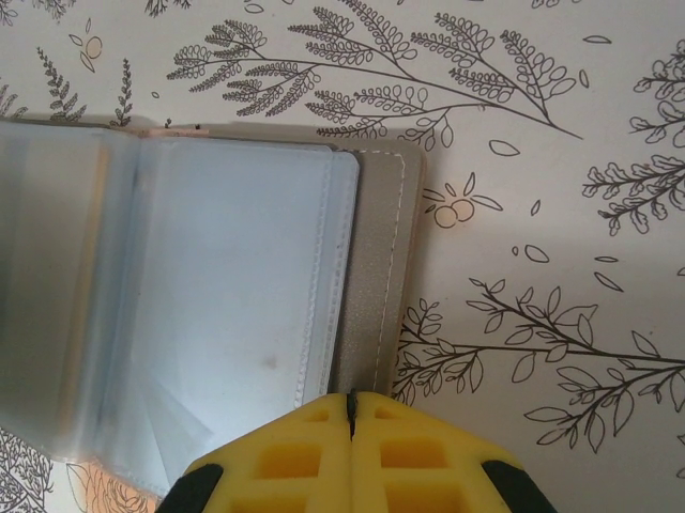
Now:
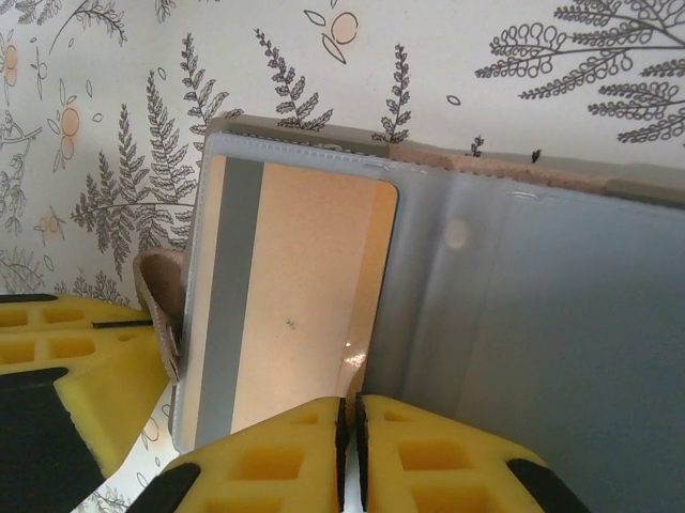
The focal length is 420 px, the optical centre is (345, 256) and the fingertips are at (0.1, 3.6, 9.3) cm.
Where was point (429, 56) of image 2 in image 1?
[142, 66]
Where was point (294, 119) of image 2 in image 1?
[62, 113]
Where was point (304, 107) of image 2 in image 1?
[68, 104]
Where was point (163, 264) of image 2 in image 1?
out of view
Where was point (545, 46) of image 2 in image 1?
[201, 59]
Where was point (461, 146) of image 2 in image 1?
[159, 125]
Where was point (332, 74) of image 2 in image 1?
[86, 79]
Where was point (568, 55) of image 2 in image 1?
[212, 64]
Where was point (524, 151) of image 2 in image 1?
[191, 123]
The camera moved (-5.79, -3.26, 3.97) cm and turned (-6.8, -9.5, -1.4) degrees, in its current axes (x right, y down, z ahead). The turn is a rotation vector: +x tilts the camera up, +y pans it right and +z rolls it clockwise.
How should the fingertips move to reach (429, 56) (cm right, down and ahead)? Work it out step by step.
Match in image 1: (142, 66)
Lens distortion: small
Corrected for the turn = (142, 66) rotated by (6.8, 9.5, 1.4) degrees = (218, 13)
Disparity in x = 218 − 429 = -211 px
Pixels from centre = 218 − 345 = -127 px
Depth = (focal length × move right − pixels from centre × move ahead) ÷ disparity = (420 × (-5.79) − (-127) × 3.97) ÷ (-211) = (-2431.8 − (-504.19)) ÷ (-211) = -1927.61 ÷ (-211) = 9.1 cm
Right of the camera = (x − centre x) × depth ÷ focal length = (429 − 345) × 9.1 ÷ 420 = 1.8 cm
Down from the camera = (y − centre y) × depth ÷ focal length = (56 − 256) × 9.1 ÷ 420 = -4.3 cm
Offset = (right, down, depth) − fingertips = (1.8, -4.3, 9.1) − (0.1, 3.6, 9.3) = (1.7, -7.9, -0.2) cm
Between the fingers? no
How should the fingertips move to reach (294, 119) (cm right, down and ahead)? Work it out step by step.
Match in image 1: (62, 113)
Lens distortion: small
Corrected for the turn = (62, 113) rotated by (6.8, 9.5, 1.4) degrees = (147, 65)
Disparity in x = 147 − 294 = -147 px
Pixels from centre = 147 − 345 = -198 px
Depth = (focal length × move right − pixels from centre × move ahead) ÷ disparity = (420 × (-5.79) − (-198) × 3.97) ÷ (-147) = (-2431.8 − (-786.06)) ÷ (-147) = -1645.74 ÷ (-147) = 11.2 cm
Right of the camera = (x − centre x) × depth ÷ focal length = (294 − 345) × 11.2 ÷ 420 = -1.4 cm
Down from the camera = (y − centre y) × depth ÷ focal length = (119 − 256) × 11.2 ÷ 420 = -3.7 cm
Offset = (right, down, depth) − fingertips = (-1.4, -3.7, 11.2) − (0.1, 3.6, 9.3) = (-1.5, -7.3, 1.9) cm
Between the fingers? no
